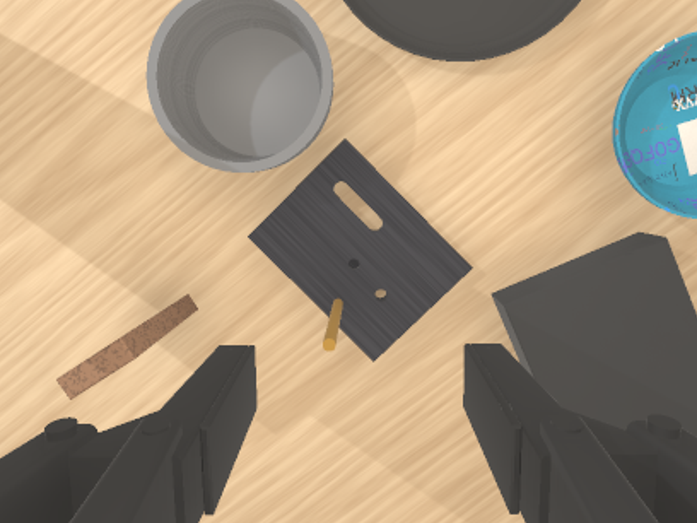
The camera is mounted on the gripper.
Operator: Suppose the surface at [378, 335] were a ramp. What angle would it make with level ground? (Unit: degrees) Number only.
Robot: 0
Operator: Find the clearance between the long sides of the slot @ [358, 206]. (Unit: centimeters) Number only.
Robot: 0.8
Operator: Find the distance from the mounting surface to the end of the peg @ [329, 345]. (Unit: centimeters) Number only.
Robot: 6.5
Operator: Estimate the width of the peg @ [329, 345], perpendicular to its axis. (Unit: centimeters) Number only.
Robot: 0.5
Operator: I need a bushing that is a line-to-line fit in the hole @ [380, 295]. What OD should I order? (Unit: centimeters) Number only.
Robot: 0.7
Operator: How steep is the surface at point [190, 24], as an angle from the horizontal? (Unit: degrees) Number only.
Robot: 86
